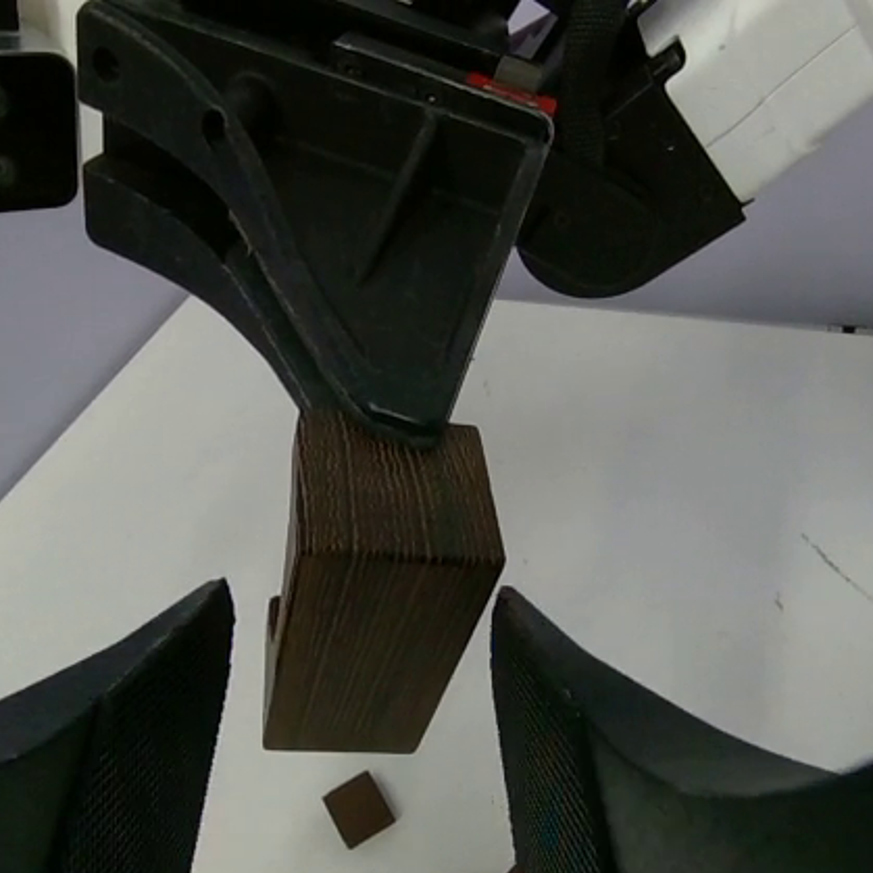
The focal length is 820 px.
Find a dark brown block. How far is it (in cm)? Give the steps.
Position in the image: (394, 553)
Edges: (285, 579), (488, 599)
Size in the image = sqrt((488 - 285)^2 + (599 - 579)^2) = 204 px
True size: about 3.0 cm
Distance from the camera = focal length * true size / size in the image = 820 * 3.0 / 204 = 12.1 cm
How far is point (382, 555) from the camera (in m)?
0.115
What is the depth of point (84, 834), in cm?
8.2
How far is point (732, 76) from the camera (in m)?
0.224
